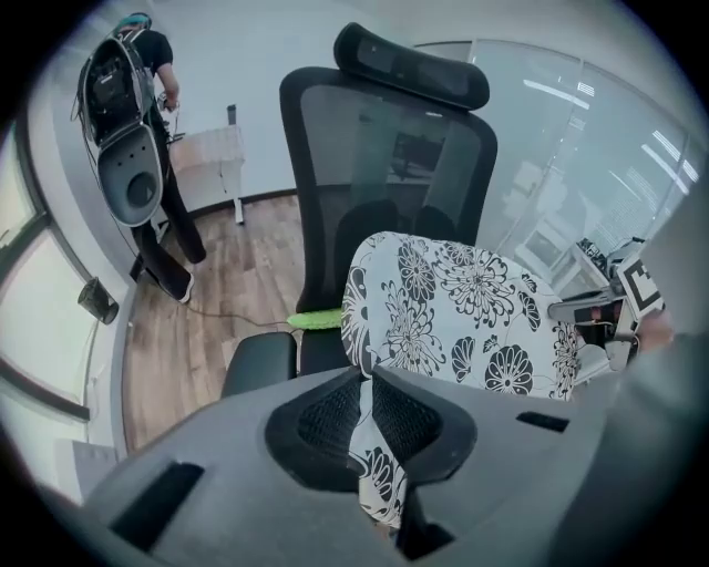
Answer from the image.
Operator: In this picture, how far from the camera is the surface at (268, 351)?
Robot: 17.9 cm.
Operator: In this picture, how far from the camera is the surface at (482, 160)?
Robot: 31.4 cm.
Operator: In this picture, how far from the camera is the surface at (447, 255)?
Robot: 22.0 cm.
